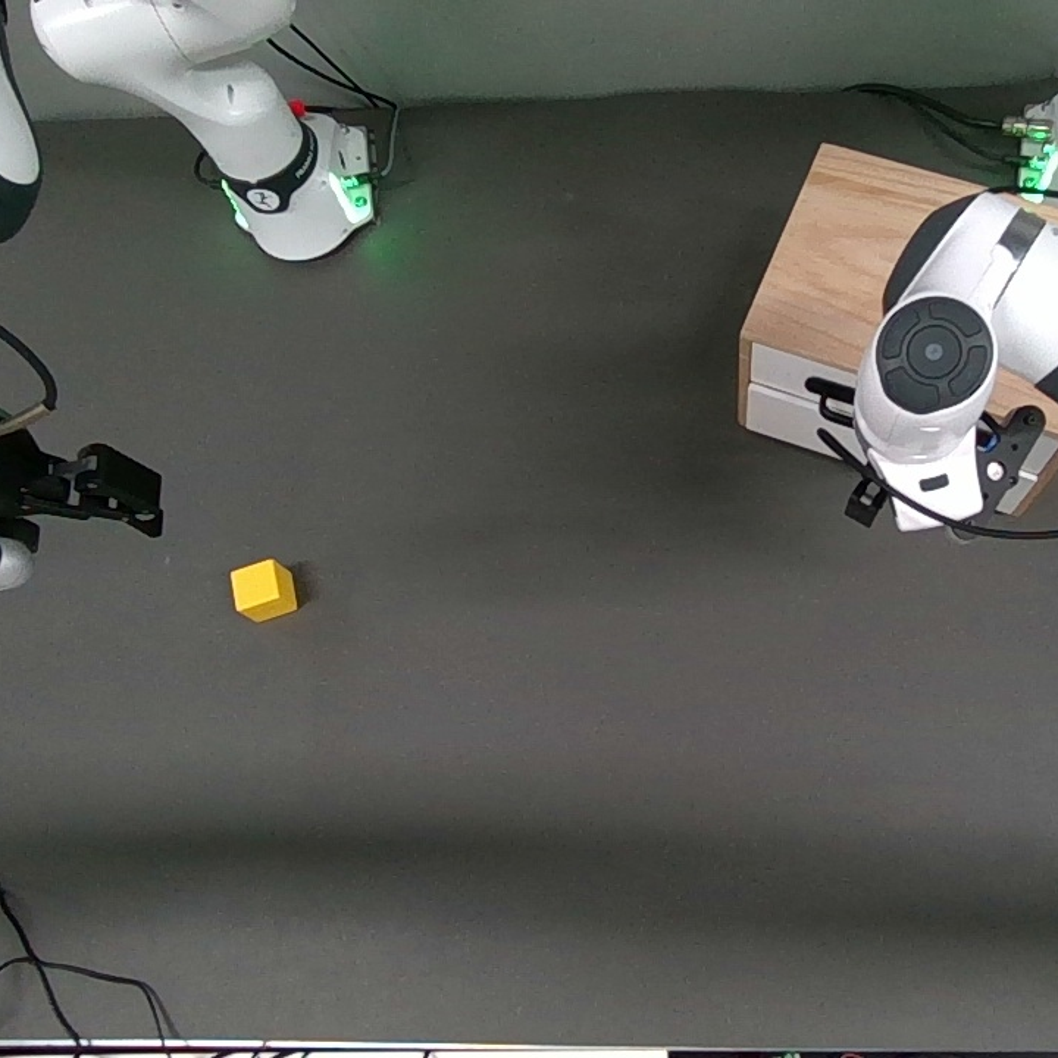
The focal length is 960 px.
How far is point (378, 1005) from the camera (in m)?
0.952
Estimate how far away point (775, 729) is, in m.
1.031
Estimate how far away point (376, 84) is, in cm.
133.5
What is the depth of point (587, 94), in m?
1.336
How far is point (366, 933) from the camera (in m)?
0.973
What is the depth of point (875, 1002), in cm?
93.3
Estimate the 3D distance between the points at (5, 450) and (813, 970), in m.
0.814
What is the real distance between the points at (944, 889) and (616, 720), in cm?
37.6
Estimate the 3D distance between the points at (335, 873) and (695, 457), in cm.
60.2
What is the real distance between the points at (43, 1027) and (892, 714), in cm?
91.6
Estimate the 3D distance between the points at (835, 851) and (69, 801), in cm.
81.7
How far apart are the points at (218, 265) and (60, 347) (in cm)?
22.2
